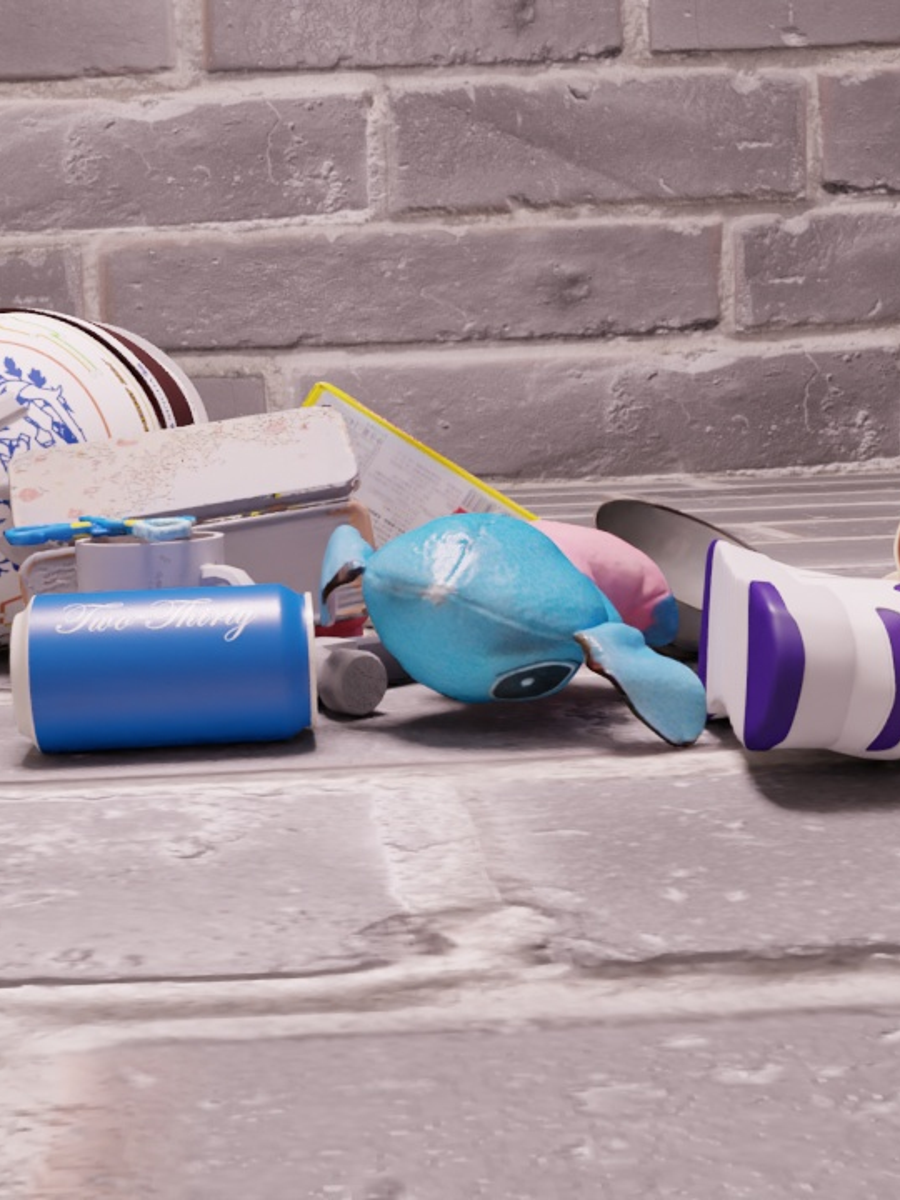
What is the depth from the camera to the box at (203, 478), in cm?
93.9
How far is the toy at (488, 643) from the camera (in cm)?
79.9
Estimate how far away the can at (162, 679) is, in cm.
76.4
